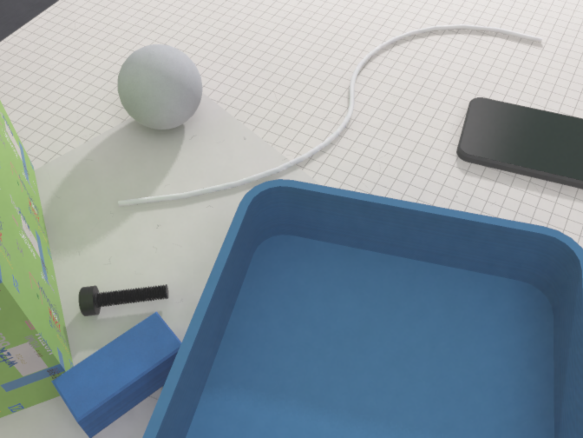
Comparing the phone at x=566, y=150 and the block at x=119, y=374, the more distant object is the phone.
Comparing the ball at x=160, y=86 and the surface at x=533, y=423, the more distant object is the ball at x=160, y=86.
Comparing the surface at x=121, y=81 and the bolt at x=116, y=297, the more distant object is the surface at x=121, y=81.
